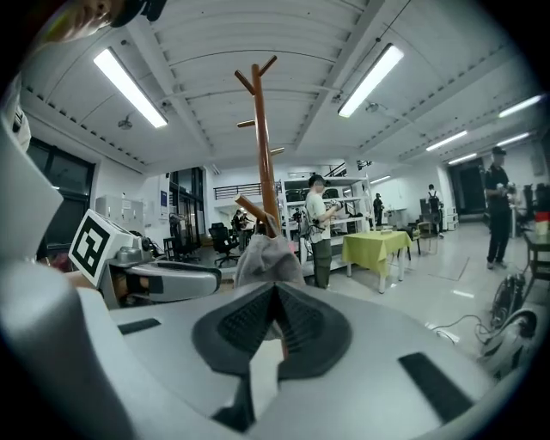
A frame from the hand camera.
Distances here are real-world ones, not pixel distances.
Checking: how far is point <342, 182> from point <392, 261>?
about 2.01 meters
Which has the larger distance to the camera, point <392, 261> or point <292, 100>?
point <392, 261>
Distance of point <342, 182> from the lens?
about 2.51 meters
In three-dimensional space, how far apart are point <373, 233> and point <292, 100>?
about 2.29 meters
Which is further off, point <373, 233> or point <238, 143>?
point <238, 143>
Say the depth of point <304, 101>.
about 1.50 meters
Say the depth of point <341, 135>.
about 2.33 meters
